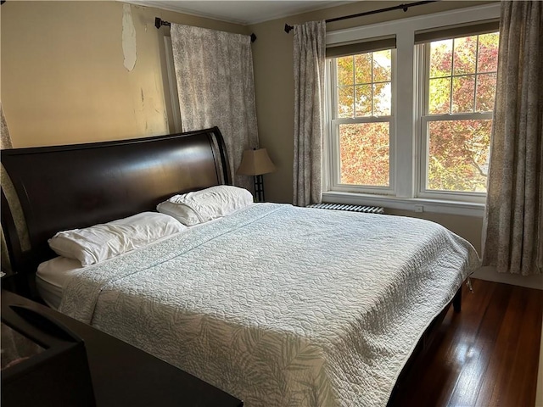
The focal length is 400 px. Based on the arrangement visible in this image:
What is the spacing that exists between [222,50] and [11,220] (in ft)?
7.75

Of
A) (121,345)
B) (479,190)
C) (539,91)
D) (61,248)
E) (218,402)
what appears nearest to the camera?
(218,402)

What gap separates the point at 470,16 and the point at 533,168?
3.91 feet

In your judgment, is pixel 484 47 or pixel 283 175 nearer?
pixel 484 47

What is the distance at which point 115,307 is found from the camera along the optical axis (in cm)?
189

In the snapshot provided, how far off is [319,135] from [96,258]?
7.39 feet

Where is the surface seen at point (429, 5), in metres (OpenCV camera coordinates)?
(1.22, -1.53, 3.10)

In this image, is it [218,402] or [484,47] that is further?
[484,47]

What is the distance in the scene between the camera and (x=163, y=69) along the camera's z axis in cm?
338

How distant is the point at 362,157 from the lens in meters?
3.81

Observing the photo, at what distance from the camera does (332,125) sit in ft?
12.7

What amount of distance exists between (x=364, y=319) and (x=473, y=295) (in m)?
1.88

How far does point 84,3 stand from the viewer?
2.78m

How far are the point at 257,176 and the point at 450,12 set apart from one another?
88.3 inches

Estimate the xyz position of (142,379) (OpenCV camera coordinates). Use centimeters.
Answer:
(-34, 47, 108)

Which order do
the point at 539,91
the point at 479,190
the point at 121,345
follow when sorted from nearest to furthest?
1. the point at 121,345
2. the point at 539,91
3. the point at 479,190

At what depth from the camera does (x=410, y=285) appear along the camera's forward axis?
2031 mm

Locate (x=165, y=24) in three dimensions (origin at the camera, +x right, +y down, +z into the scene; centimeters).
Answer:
(-86, -146, 328)

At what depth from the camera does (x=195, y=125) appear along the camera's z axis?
11.8 feet

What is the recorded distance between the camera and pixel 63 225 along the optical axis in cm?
248

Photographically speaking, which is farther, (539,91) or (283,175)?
(283,175)

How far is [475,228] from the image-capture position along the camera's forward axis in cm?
328

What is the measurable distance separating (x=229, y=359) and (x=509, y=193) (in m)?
2.44
